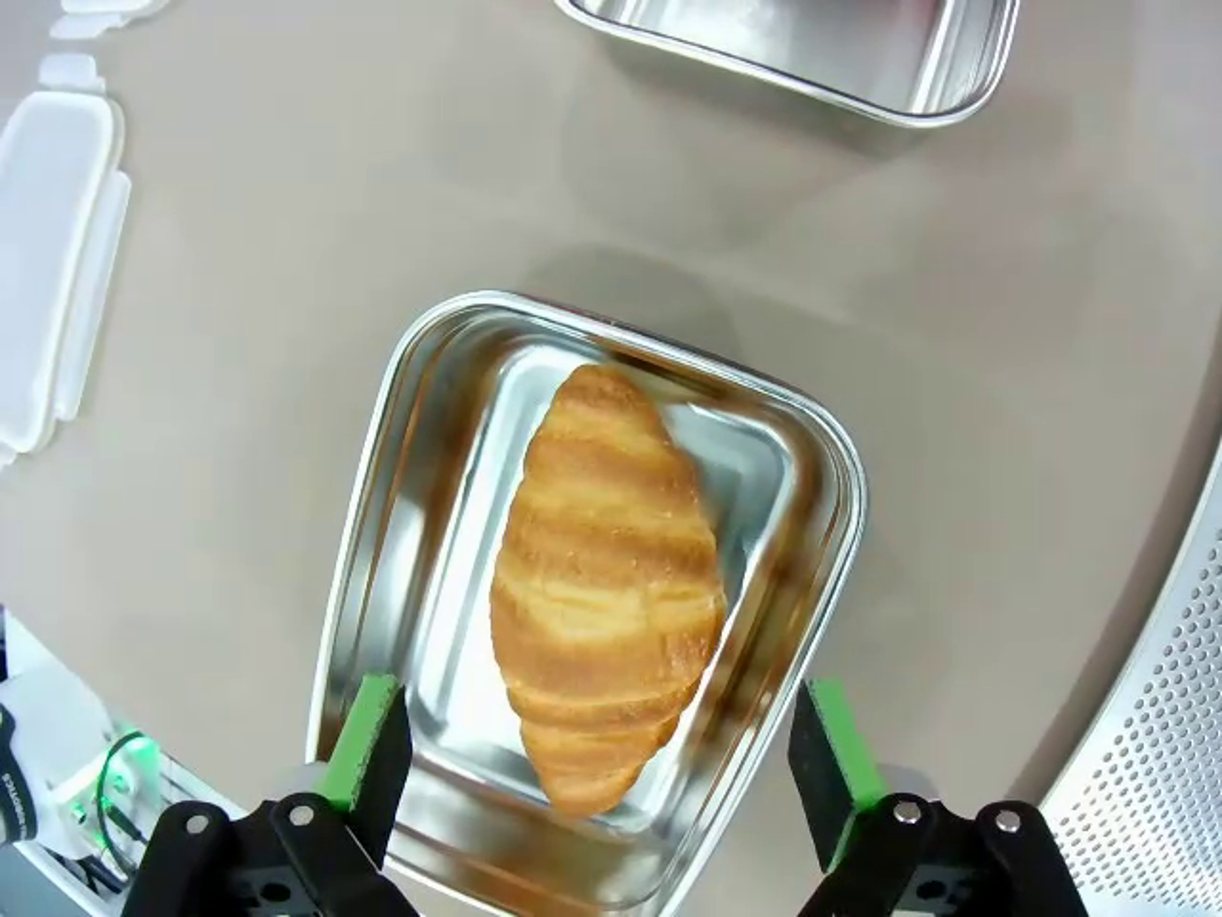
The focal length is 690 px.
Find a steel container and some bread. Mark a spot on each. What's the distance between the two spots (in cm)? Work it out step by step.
Steel container: pixel (382, 574), depth ≈ 20.4 cm
Bread: pixel (606, 585), depth ≈ 18.3 cm
Difference in the image plane ≈ 6.9 cm
Depth difference = 20.4 - 18.3 = 2.1 cm
Total distance = sqrt(difference in the image plane^2 + depth difference^2) = sqrt(6.9^2 + 2.1^2) = 7.2 cm
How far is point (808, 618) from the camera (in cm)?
16.8
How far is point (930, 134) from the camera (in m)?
0.19
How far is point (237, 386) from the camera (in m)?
0.25
